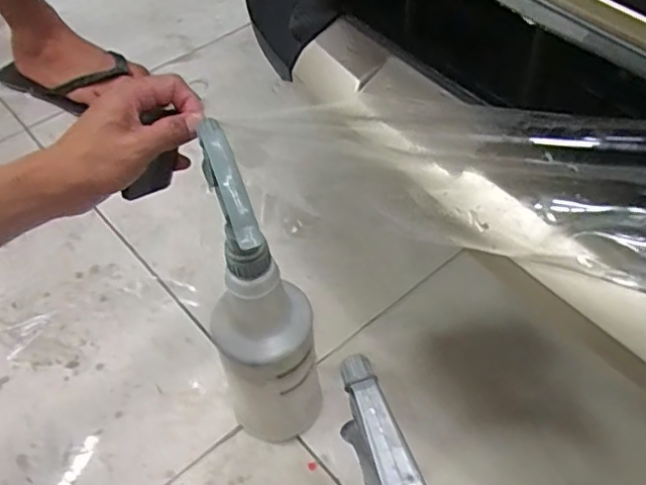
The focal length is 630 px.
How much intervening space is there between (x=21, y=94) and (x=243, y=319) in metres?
0.788

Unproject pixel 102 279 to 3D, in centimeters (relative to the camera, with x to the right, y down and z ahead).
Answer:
(-26.8, 4.5, 76.3)

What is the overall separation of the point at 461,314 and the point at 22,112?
2.556ft

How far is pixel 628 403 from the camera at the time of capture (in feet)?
2.080

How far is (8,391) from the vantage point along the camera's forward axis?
669 millimetres

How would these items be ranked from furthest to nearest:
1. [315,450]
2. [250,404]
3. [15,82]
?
1. [15,82]
2. [315,450]
3. [250,404]

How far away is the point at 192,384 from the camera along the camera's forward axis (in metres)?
0.660

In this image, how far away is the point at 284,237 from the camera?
788 mm

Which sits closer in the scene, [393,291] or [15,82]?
[393,291]

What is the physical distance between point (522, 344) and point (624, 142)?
45.8cm

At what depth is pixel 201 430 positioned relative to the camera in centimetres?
62.2

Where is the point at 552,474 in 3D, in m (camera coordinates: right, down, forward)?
(0.216, 0.218, 0.587)

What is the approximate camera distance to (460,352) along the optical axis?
665 mm

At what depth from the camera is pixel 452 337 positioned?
2.215ft

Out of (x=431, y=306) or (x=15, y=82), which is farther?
(x=15, y=82)

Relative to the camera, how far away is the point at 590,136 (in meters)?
0.257

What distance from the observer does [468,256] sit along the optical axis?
0.727m

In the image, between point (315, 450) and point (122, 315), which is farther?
point (122, 315)

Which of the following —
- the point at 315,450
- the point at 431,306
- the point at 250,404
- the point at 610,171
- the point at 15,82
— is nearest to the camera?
the point at 610,171

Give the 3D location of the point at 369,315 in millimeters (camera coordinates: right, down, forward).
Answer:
(53, 83, 705)

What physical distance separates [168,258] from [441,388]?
366 mm

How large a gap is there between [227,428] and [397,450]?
0.362m

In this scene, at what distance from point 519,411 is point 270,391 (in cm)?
26.6
